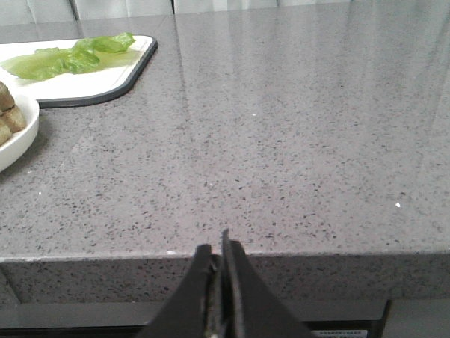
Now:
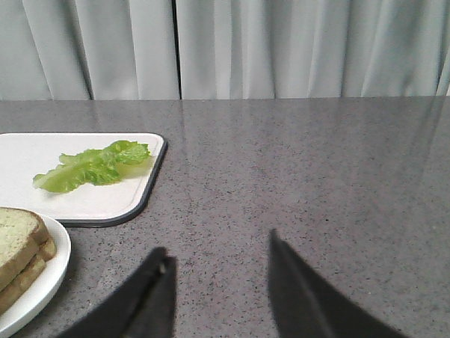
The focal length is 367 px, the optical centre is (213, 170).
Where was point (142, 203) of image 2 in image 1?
[127, 83]
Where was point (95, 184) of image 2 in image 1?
[74, 73]
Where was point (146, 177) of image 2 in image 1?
[132, 65]
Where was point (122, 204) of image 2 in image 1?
[105, 86]
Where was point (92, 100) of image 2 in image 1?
[77, 20]
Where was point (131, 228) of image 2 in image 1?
[114, 105]
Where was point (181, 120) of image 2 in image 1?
[173, 28]
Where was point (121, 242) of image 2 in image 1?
[102, 116]
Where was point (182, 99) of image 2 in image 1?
[175, 13]
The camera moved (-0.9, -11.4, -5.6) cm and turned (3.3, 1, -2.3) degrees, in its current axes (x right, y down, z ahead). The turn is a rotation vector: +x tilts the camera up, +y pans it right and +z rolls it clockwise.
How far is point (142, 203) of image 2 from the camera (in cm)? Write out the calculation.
Same point in image 1: (127, 83)
Lens distortion: small
Corrected for the turn = (127, 83) rotated by (-3.3, -1, 2.3) degrees = (124, 101)
Shift in y = 101 - 203 = -102 px
Pixels from centre = 101 - 170 = -69 px
Depth = (focal length · move down - pixels from centre · move ahead) / shift = (367 · (-11.4) - (-69) · (-5.6)) / (-102) = (-4183.8 - 386.4) / (-102) = -4570.2 / (-102) = 44.8 cm
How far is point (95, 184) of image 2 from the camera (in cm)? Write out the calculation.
Same point in image 1: (74, 73)
Lens distortion: small
Corrected for the turn = (74, 73) rotated by (-3.3, -1, 2.3) degrees = (72, 89)
Shift in y = 89 - 184 = -95 px
Pixels from centre = 89 - 170 = -81 px
Depth = (focal length · move down - pixels from centre · move ahead) / shift = (367 · (-11.4) - (-81) · (-5.6)) / (-95) = (-4183.8 - 453.6) / (-95) = -4637.4 / (-95) = 48.8 cm
